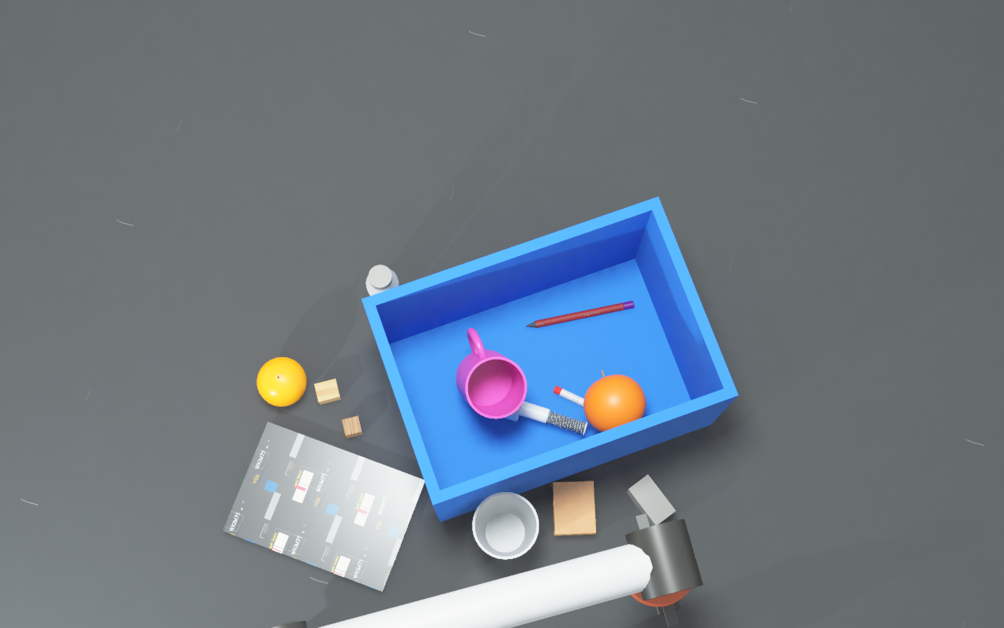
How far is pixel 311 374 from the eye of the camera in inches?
74.15

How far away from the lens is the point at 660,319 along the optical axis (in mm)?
1892

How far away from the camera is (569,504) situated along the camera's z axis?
1.822m

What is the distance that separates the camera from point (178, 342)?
74.52 inches

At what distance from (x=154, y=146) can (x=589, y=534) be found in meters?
0.800

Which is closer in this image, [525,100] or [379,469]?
[379,469]

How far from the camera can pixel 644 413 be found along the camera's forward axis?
1.814m

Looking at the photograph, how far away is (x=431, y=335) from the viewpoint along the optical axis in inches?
74.54

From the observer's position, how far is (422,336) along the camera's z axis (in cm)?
189.3

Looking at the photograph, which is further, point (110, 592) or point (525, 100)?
point (525, 100)

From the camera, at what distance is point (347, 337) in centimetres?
189.6

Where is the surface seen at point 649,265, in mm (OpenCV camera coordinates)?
(193, -63, 1837)

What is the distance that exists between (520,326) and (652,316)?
0.585ft

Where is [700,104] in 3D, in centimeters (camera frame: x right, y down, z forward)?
(27.9, -29.3, 197.5)

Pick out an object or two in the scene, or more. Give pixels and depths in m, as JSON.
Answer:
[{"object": "pen", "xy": [582, 315], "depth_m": 1.890}, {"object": "block", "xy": [650, 500], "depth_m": 1.812}]

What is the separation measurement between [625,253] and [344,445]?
450mm

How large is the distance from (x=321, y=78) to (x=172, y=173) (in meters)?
0.246

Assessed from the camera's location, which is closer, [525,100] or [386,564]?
[386,564]
